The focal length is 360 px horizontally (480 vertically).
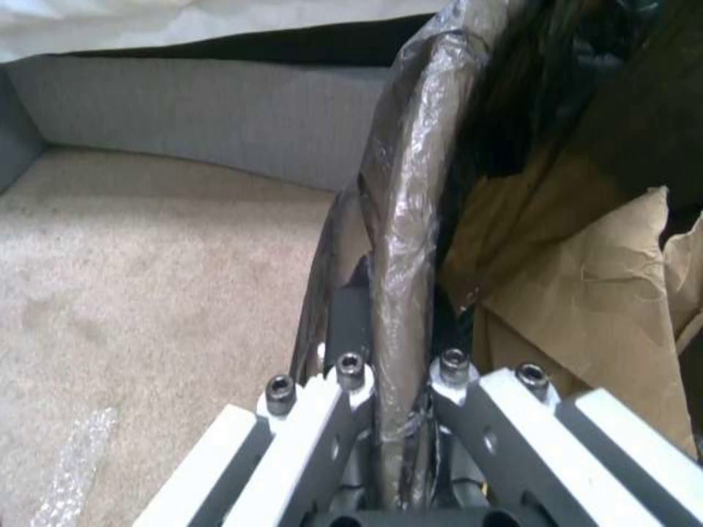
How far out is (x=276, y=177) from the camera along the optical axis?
657mm

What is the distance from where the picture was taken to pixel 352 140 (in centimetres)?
55.3

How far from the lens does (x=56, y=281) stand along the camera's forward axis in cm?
55.1

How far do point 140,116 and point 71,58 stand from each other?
127 millimetres

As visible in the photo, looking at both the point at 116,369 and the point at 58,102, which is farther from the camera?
the point at 58,102

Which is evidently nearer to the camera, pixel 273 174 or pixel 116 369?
pixel 116 369

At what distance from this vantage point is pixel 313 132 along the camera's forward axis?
55.9 centimetres

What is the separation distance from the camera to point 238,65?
0.538 m

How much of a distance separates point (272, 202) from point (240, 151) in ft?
0.283

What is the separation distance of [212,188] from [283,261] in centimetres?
21.0

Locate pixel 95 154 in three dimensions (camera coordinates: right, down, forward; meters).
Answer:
(-0.537, -0.177, 0.746)

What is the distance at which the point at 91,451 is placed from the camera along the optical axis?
40.4 centimetres

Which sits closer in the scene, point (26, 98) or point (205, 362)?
point (205, 362)

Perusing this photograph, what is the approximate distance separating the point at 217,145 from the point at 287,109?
181 millimetres

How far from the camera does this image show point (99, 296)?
53.6 centimetres

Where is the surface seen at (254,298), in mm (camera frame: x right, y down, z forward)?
(-146, 35, 539)

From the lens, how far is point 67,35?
0.500m
